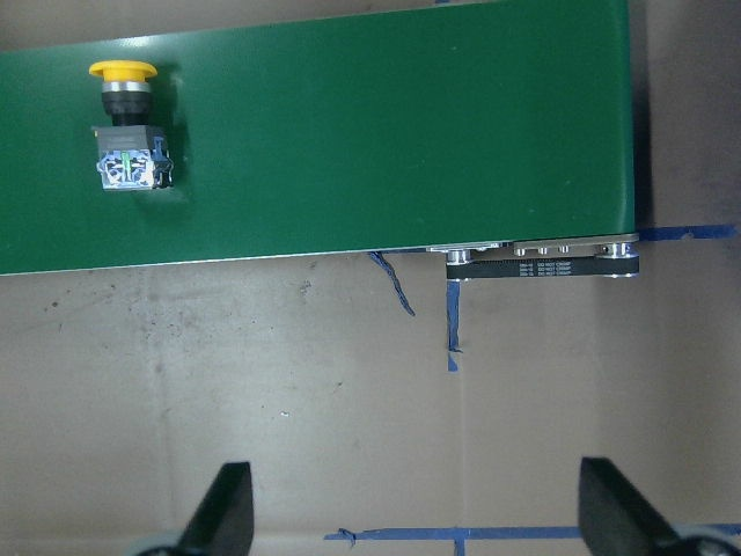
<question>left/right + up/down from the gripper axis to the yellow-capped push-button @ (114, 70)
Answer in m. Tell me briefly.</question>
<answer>Move 0.175 m to the left and 0.168 m up.</answer>
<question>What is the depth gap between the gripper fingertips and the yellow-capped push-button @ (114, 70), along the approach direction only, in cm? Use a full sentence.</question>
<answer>To be level with the yellow-capped push-button @ (114, 70), the gripper must still advance 19.6 cm.</answer>
